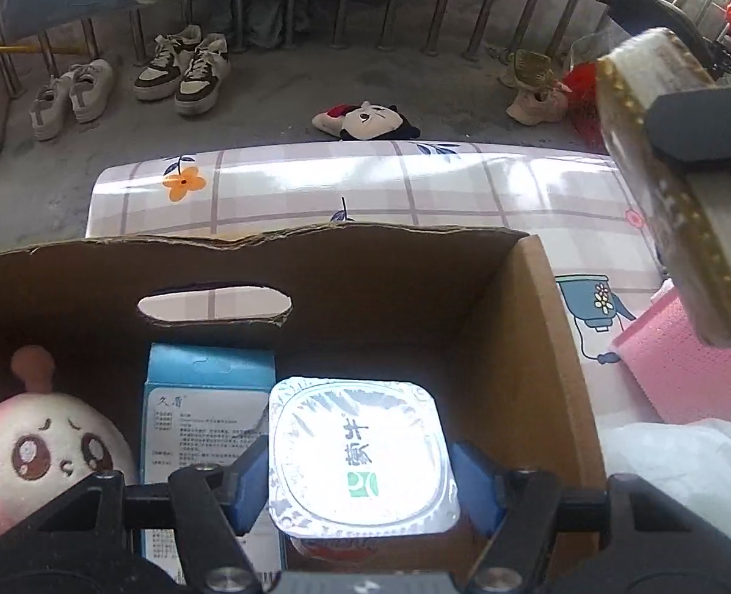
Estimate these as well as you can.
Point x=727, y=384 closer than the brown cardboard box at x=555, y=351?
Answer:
no
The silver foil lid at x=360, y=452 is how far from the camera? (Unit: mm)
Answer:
The silver foil lid at x=360, y=452 sits about 125 millimeters away.
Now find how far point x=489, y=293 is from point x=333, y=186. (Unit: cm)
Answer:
~17.1 centimeters
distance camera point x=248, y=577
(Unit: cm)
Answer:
Approximately 5.7 centimeters.
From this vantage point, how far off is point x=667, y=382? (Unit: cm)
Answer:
24.7 centimeters or so.
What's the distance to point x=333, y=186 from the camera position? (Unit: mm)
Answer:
Its depth is about 335 millimeters.
